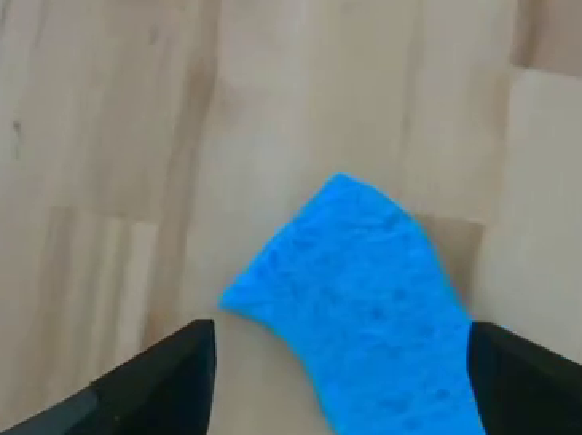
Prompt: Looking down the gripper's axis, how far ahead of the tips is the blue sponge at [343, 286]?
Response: around 0.073 m

